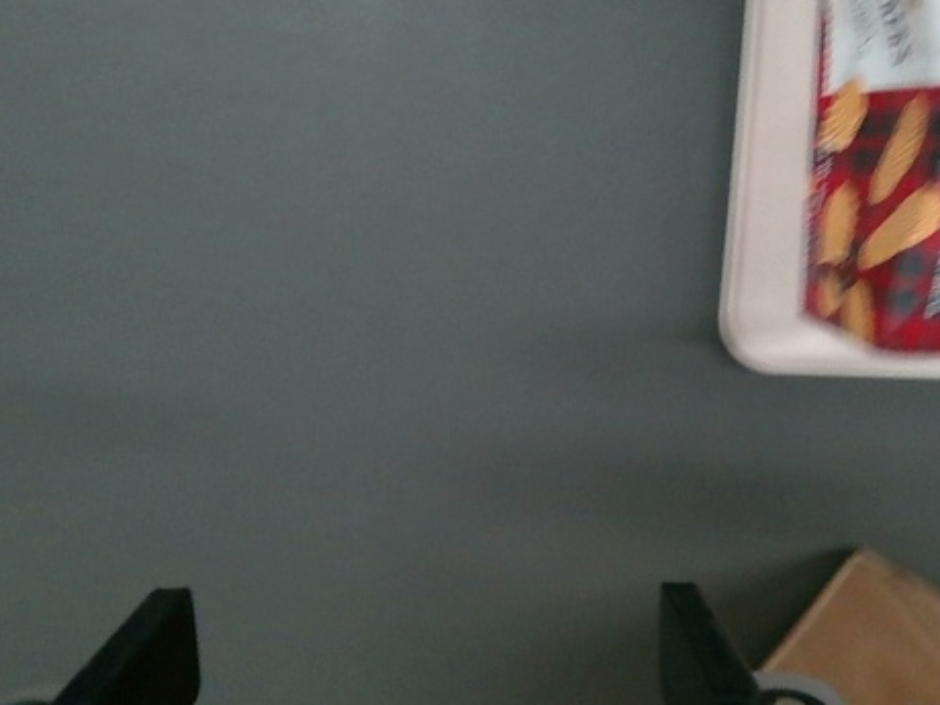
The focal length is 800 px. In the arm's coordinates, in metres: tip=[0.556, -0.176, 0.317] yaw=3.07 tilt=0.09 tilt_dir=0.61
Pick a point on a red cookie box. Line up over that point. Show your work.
Red cookie box: pixel (904, 107)
Where the gripper would land: (494, 310)
Gap right in the image ≈ 0.184 m
Gap up in the image ≈ 0.107 m
Image right, in the arm's axes = (cos(yaw), sin(yaw)) = (cos(3.07), sin(3.07)) = (-0.997, 0.072)
Image up, in the arm's axes = (-sin(yaw), cos(yaw)) = (-0.072, -0.997)
Move = gap right · image right + gap up · image up = 0.184 · (-0.997, 0.072) + 0.107 · (-0.072, -0.997) = (-0.191, -0.093) m
Goal = tip + move = (0.556, -0.176) + (-0.191, -0.093) = (0.365, -0.269) m
Distance to move = √((-0.191)² + (-0.093)²) = 0.212 m
Lined up before the move (within 0.02 m)? 0.212 ≥ 0.02, so no
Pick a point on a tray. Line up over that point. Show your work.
Tray: pixel (750, 146)
Where the gripper would land: (494, 310)
Gap right in the image ≈ 0.142 m
Gap up in the image ≈ 0.092 m
Image right, in the arm's axes = (cos(yaw), sin(yaw)) = (cos(3.07), sin(3.07)) = (-0.997, 0.072)
Image up, in the arm's axes = (-sin(yaw), cos(yaw)) = (-0.072, -0.997)
Move = gap right · image right + gap up · image up = 0.142 · (-0.997, 0.072) + 0.092 · (-0.072, -0.997) = (-0.148, -0.082) m
Goal = tip + move = (0.556, -0.176) + (-0.148, -0.082) = (0.408, -0.258) m
Distance to move = √((-0.148)² + (-0.082)²) = 0.169 m
Lined up before the move (within 0.02 m)? 0.169 ≥ 0.02, so no
